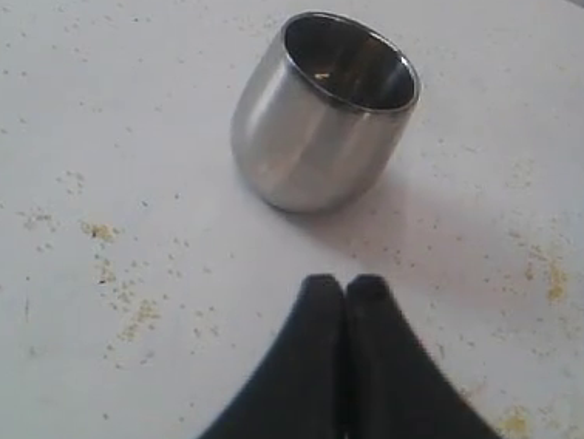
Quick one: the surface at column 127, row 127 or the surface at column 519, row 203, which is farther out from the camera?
the surface at column 519, row 203
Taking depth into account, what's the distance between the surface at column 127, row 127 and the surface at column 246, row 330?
0.115 m
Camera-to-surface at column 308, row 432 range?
0.078 m
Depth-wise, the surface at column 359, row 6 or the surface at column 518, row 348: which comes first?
the surface at column 518, row 348
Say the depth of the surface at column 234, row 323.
0.308 m
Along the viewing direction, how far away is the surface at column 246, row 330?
0.309 m
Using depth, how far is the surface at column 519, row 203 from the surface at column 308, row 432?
0.384 m
